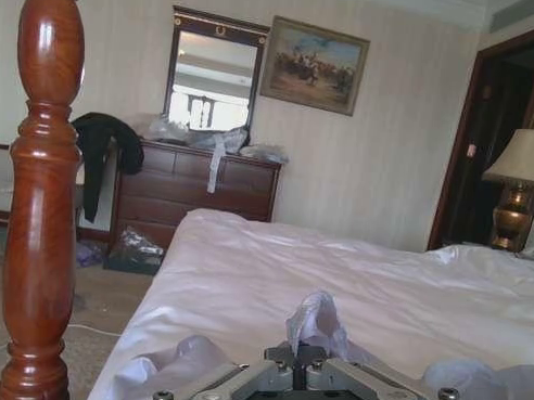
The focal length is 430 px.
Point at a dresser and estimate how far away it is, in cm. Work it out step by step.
Position in the image: (152, 201)
Opposite edges: (116, 188), (271, 211)
Size in pixels = √((271 − 116)² + (211 − 188)²) = 157 px
Real size ≈ 115.0 cm
Distance from the camera = focal length × real size / size in pixels = 430 × 115.0 / 157 = 315.0 cm
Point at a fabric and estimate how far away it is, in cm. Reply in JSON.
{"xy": [234, 276], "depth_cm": 86.0}
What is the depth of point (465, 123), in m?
3.682
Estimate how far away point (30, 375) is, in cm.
63.1
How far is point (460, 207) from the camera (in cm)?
381.9
